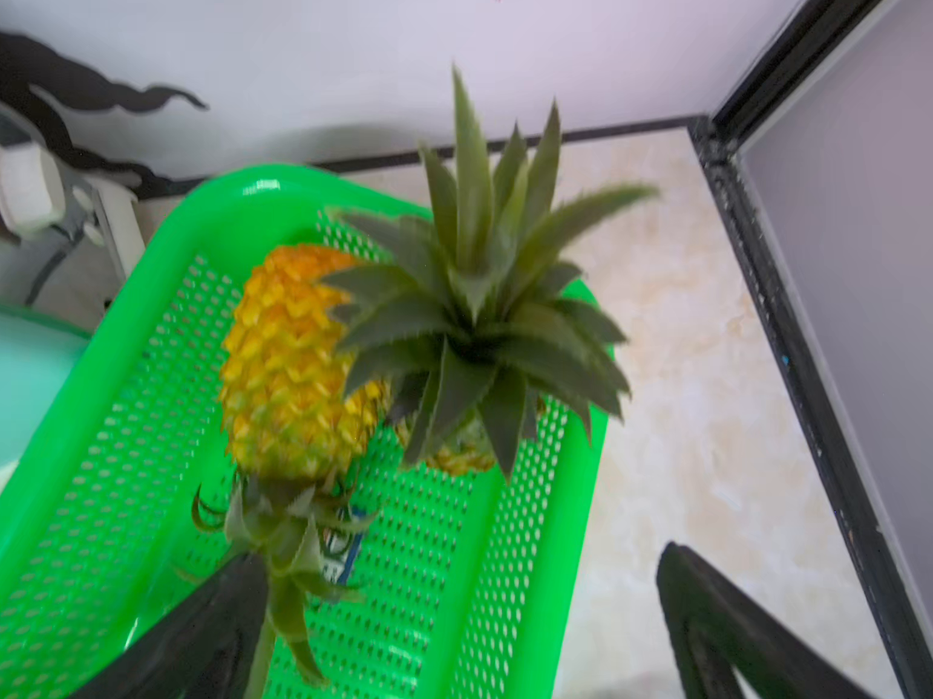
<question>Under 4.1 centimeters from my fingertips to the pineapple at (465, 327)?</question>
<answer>Nope.</answer>
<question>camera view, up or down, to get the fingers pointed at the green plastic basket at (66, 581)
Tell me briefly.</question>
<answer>Nudge it down.</answer>
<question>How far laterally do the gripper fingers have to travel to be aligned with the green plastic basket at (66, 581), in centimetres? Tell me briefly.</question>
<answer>Looks like 20.7 centimeters left.</answer>
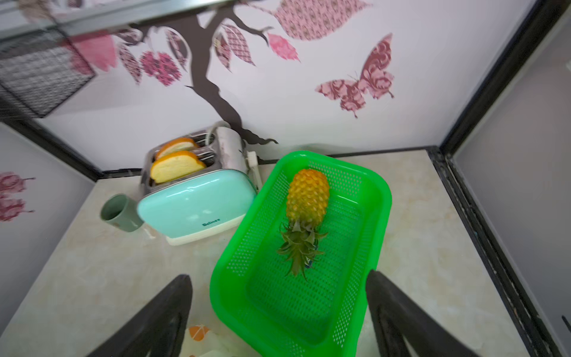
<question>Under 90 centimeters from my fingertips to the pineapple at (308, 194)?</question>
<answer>Yep.</answer>
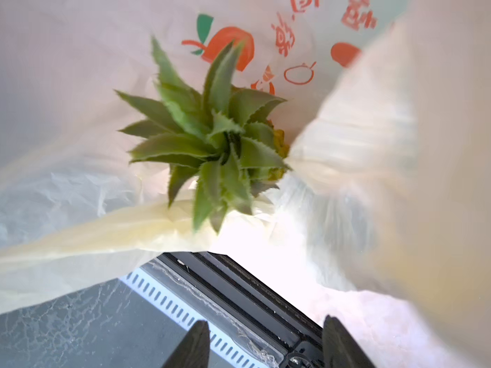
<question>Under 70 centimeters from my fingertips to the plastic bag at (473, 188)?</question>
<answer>Yep.</answer>
